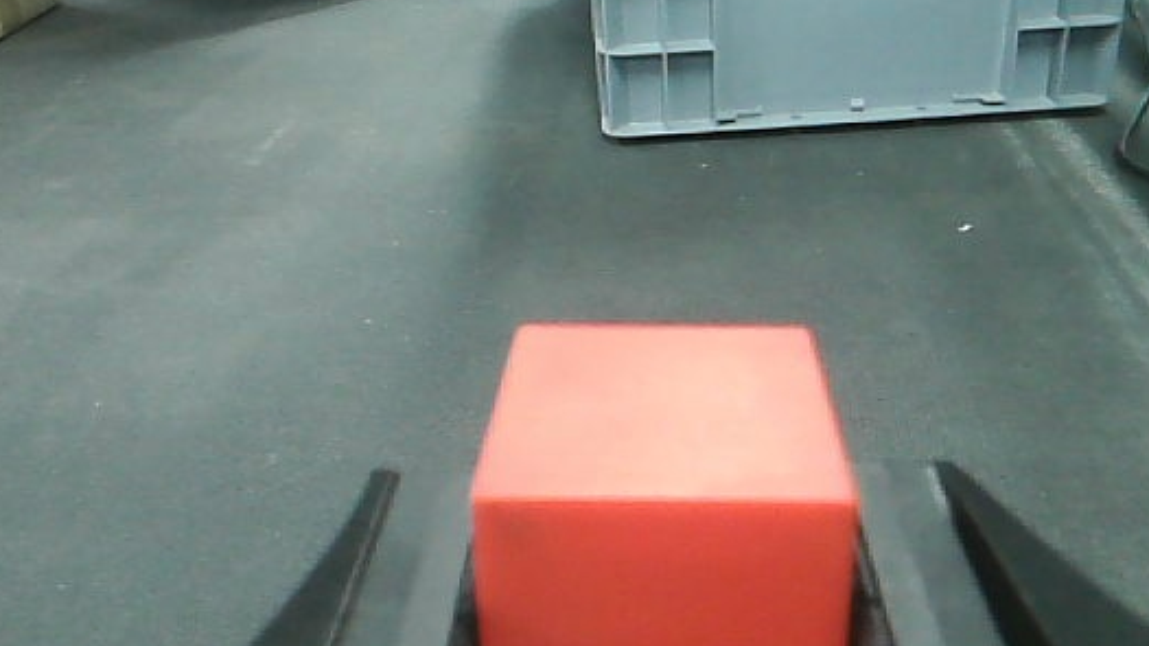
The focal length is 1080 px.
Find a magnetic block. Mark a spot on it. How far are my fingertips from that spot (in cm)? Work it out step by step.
Where the fingertips would meet: pixel (650, 516), depth ~ 12.0 cm
Magnetic block: pixel (666, 500), depth ~ 8.9 cm
Ahead = object depth - fingertip depth = 8.9 - 12.0 = -3.1 cm
Right of the fingertips ~ 0.1 cm
Down from the fingertips ~ -0.9 cm
Distance = sqrt(ahead**2 + right**2 + down**2) = sqrt((-3.1)**2 + 0.1**2 + (-0.9)**2) = 3.2 cm
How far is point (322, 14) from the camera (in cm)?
125.0
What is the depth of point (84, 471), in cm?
49.7
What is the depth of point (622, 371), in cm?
10.6
